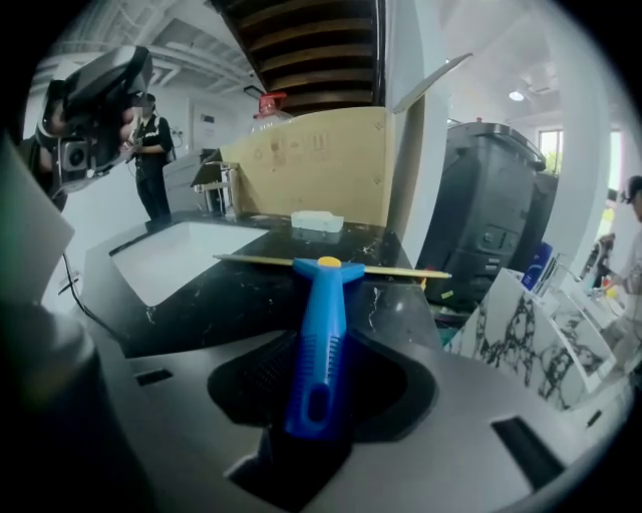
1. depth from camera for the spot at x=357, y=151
I'd estimate 0.307 meters.
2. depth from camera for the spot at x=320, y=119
I'd estimate 0.282 meters.
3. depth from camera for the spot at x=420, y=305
I'd estimate 0.152 meters.
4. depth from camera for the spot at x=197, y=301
I'd estimate 0.140 meters.
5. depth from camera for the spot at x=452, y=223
I'd estimate 0.587 meters.
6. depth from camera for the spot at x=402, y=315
I'd estimate 0.141 meters.
